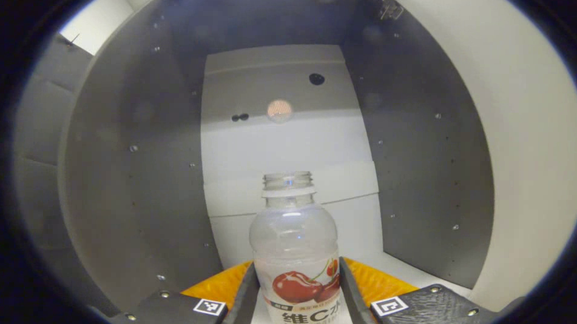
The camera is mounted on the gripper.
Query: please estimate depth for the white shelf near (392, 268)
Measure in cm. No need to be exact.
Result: 31 centimetres
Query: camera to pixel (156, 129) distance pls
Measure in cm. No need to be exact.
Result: 24 centimetres
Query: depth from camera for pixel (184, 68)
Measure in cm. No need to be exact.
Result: 32 centimetres
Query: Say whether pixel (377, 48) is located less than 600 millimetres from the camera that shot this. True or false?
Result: true
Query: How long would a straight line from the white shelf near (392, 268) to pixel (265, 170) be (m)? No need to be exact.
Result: 0.38 metres
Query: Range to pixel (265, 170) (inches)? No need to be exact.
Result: 16 inches
